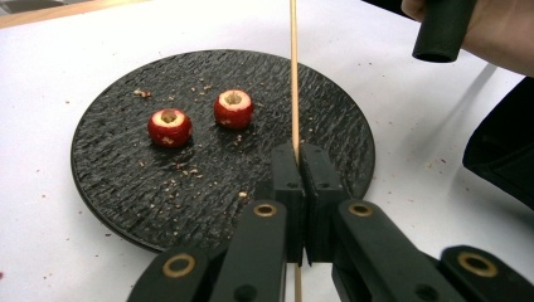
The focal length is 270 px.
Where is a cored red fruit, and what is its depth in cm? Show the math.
Pixel: (169, 122)
Endpoints: (170, 108), (170, 146)
Span in pixels = 146 − 108 = 38 px
True span ≈ 2.8 cm
Depth = focal length × true span / span in pixels = 270 × 2.8 / 38 = 19.9 cm
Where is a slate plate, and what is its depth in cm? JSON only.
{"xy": [160, 191], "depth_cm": 16.5}
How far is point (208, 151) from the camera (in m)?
0.20
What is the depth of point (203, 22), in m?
0.36
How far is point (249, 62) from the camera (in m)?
0.27
